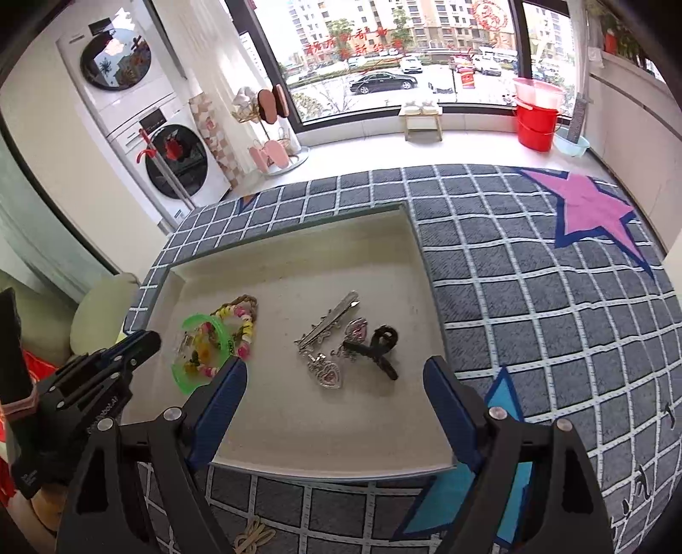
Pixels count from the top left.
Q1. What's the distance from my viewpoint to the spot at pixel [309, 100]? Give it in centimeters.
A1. 155.3 cm, roughly.

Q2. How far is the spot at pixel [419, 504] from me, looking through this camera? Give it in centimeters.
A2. I'd estimate 11.6 cm.

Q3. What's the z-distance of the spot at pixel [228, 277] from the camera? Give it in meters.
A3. Its depth is about 0.279 m.

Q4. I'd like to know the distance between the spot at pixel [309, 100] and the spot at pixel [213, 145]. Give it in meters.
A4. Somewhere around 0.765 m.

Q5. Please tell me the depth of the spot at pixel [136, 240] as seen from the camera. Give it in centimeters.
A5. I'd estimate 82.1 cm.

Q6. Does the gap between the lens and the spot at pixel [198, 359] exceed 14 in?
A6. No

